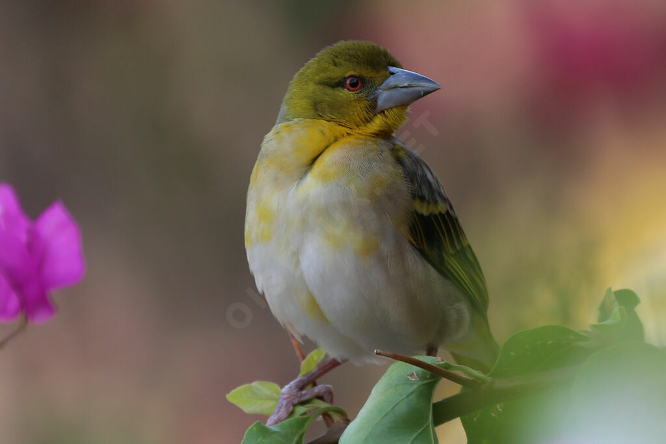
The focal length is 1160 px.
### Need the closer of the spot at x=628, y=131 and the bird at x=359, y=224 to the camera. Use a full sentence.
Of the spot at x=628, y=131 and the bird at x=359, y=224, the one in front from the camera's view is the spot at x=628, y=131.

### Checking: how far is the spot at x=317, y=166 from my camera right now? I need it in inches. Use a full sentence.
The depth of the spot at x=317, y=166 is 12.0 in.

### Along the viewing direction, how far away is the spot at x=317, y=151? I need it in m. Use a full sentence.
The spot at x=317, y=151 has a depth from the camera of 0.313 m.

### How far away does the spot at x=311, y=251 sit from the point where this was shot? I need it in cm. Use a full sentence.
In camera coordinates, the spot at x=311, y=251 has a depth of 30.3 cm.

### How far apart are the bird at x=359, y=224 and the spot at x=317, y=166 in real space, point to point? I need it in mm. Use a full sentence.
The real-world distance between the bird at x=359, y=224 and the spot at x=317, y=166 is approximately 19 mm.

